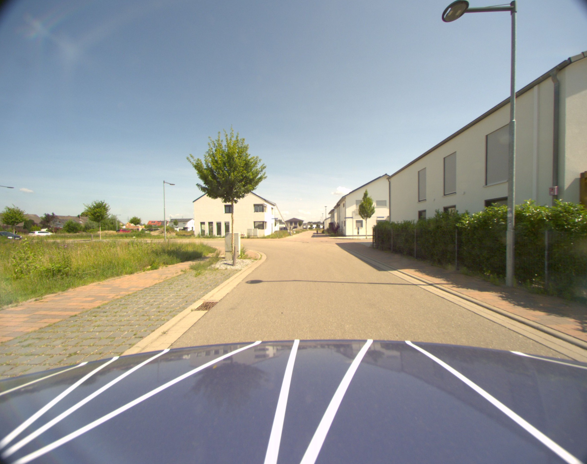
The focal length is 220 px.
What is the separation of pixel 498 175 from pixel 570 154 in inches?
94.0

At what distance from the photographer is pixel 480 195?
908cm

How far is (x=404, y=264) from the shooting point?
28.9ft

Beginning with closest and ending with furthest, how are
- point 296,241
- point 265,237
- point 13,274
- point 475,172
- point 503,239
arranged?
1. point 503,239
2. point 13,274
3. point 475,172
4. point 296,241
5. point 265,237

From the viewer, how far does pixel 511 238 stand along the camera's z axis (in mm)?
4807

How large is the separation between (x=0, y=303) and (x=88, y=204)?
33.4 m

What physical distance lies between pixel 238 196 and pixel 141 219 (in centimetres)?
8028

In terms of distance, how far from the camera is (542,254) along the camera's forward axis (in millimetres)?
4539

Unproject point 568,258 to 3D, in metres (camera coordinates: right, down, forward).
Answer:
(5.40, 0.51, 4.14)

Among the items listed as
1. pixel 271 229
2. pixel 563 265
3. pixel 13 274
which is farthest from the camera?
pixel 271 229

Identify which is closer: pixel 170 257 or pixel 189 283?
pixel 189 283

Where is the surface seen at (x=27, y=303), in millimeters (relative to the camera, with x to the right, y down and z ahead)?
(-5968, 1598, 4968)

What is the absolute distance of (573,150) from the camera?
5.94 m

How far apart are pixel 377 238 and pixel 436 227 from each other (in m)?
6.27

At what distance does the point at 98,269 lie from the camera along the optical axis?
716 centimetres

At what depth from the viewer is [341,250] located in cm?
1582

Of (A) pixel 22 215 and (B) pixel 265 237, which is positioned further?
(A) pixel 22 215

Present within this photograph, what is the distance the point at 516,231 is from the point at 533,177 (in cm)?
344

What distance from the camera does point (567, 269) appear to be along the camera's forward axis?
4042 mm

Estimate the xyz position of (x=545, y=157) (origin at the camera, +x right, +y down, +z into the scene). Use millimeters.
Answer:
(7787, -2302, 6526)

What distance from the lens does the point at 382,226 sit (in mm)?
13862

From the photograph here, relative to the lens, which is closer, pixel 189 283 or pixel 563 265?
pixel 563 265

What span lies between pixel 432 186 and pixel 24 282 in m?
17.6
